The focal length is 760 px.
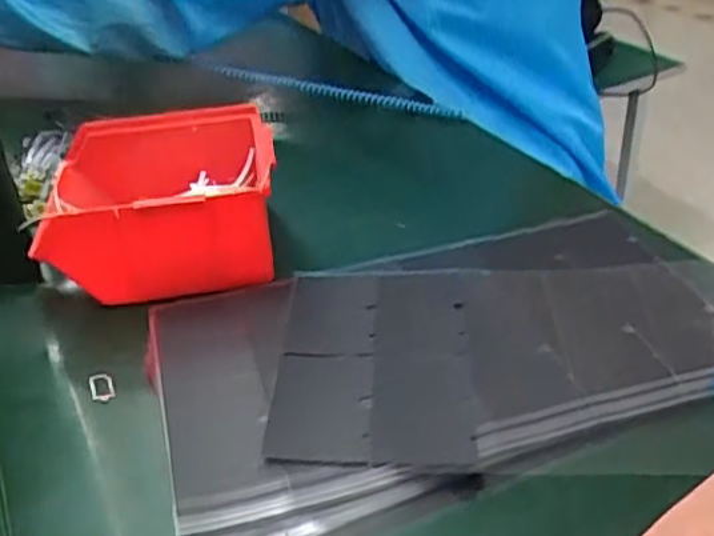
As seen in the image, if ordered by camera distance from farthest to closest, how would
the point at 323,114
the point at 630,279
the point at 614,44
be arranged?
the point at 614,44
the point at 323,114
the point at 630,279

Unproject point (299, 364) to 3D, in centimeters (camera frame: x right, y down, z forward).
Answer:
(-2.8, 4.6, 36.3)

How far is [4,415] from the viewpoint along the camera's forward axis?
1.181 feet

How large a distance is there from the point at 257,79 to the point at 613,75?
0.722m

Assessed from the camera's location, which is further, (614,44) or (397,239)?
(614,44)

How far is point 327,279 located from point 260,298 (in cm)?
3.8

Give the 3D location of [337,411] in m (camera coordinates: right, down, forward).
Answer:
(-0.009, 0.063, 0.335)

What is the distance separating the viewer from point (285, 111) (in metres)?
0.626

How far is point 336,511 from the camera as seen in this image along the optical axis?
1.003 ft

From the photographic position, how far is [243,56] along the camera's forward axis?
74.1 centimetres

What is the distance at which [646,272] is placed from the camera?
1.305 ft

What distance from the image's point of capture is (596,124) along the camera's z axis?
0.798 meters

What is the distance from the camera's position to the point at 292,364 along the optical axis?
363 mm

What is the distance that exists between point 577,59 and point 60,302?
576 millimetres

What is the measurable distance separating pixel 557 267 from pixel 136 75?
17.80 inches

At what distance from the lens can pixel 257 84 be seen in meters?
0.703

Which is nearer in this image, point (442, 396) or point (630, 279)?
point (442, 396)

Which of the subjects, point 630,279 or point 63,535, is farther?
point 630,279

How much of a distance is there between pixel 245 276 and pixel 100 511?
0.522 ft

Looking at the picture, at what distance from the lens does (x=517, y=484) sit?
309mm

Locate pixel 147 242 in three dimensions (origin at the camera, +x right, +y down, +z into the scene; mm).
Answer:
(-112, -14, 404)

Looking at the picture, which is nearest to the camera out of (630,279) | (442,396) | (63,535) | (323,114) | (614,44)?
(63,535)

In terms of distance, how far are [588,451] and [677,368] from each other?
0.060 meters
